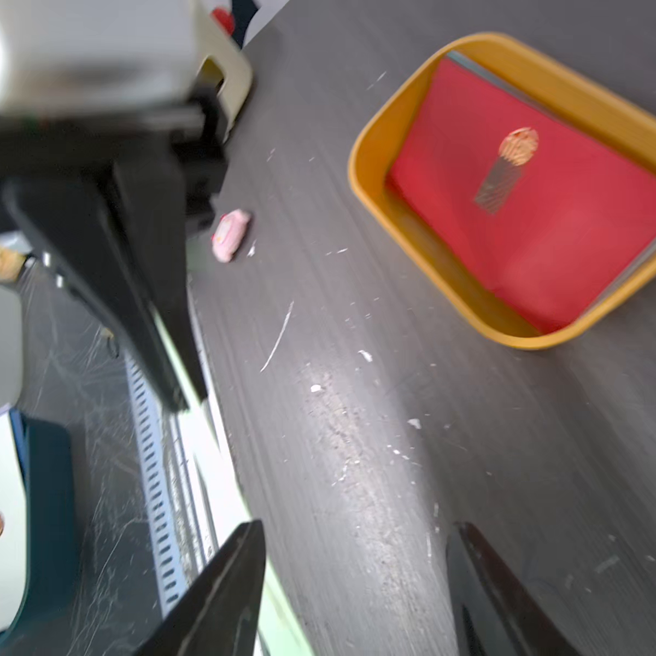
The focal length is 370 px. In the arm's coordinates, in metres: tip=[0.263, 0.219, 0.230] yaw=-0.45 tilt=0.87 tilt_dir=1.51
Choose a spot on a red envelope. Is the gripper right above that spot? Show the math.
Red envelope: at (537, 226)
Spot straight below the gripper: (485, 489)
Gap right in the picture ≈ 0.060 m
Gap up in the picture ≈ 0.166 m
Picture right, in the arm's axes = (cos(yaw), sin(yaw)) = (cos(-0.45), sin(-0.45)) = (0.900, -0.435)
Picture up, in the arm's axes = (-sin(yaw), cos(yaw)) = (0.435, 0.900)
Move = gap right × picture right + gap up × picture up = 0.060 × (0.900, -0.435) + 0.166 × (0.435, 0.900) = (0.126, 0.123) m
Goal = tip + move = (0.263, 0.219) + (0.126, 0.123) = (0.389, 0.342) m
Length of the move = √(0.126² + 0.123²) = 0.176 m
Lined up (within 0.02 m)? 0.176 ≥ 0.02, so no
